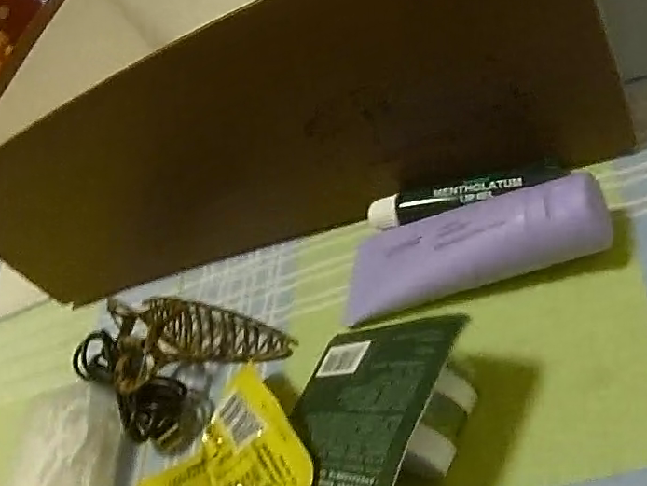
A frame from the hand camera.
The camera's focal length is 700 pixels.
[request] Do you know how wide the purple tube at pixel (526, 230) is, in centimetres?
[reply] Around 3.0cm across.
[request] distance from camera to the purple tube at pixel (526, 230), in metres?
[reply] Its depth is about 0.235m.
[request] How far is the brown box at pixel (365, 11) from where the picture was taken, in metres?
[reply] Roughly 0.215m from the viewpoint.
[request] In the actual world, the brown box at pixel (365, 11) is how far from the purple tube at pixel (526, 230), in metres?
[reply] About 0.093m apart.
